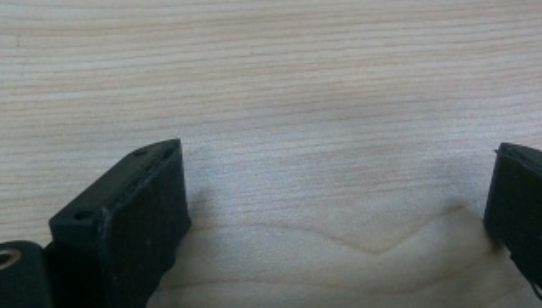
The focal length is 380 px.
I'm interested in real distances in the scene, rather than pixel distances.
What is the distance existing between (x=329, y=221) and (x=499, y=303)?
6.4 cm

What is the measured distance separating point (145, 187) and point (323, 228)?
2.77 inches

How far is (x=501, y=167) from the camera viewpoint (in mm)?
92

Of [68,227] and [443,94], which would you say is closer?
[68,227]

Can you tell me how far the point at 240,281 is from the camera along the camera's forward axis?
0.13m

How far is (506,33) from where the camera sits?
0.16m

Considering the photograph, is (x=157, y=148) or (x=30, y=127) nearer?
(x=157, y=148)

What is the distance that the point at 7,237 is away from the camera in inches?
5.27

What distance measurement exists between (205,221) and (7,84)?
96 mm

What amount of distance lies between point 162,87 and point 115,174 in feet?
0.25

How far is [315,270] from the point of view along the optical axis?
12.8 centimetres

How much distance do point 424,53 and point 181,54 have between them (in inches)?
4.02

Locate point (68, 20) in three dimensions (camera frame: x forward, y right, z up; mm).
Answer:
(166, -85, 57)

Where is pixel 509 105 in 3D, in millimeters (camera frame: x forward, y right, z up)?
(146, 98, 20)

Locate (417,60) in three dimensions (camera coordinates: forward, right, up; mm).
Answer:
(154, 62, 40)

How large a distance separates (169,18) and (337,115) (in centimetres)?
8.4

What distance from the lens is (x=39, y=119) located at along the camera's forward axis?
14.9cm

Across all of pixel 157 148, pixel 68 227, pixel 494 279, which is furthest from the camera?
pixel 494 279

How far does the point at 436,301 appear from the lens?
0.402ft

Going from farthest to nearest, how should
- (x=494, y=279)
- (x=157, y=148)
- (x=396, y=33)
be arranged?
(x=396, y=33), (x=494, y=279), (x=157, y=148)

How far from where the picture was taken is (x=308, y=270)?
128 millimetres

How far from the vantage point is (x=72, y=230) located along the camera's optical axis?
0.07m
